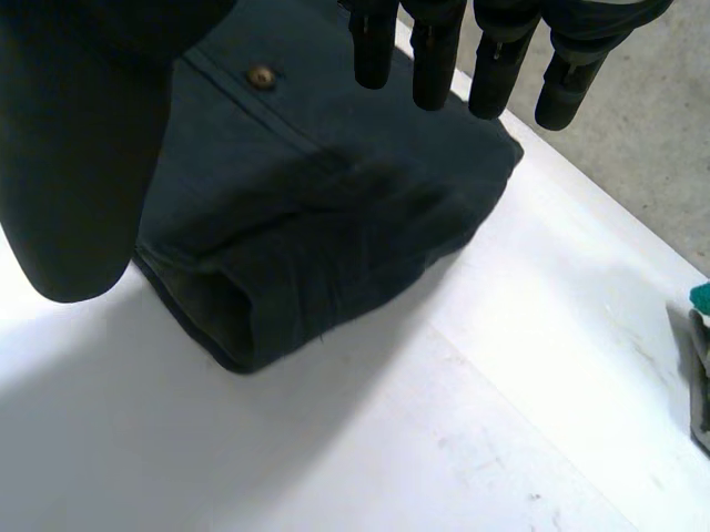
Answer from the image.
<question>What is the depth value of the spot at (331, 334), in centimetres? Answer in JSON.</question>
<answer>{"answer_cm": 17.7}</answer>
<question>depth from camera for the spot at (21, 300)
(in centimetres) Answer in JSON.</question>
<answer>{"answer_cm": 13.2}</answer>
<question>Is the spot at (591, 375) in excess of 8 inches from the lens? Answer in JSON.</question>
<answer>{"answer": true}</answer>
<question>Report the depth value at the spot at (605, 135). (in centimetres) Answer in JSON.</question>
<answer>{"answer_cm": 60.6}</answer>
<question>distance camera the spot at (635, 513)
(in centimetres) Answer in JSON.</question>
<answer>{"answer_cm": 19.3}</answer>
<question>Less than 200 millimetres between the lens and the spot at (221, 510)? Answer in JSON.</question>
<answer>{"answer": true}</answer>
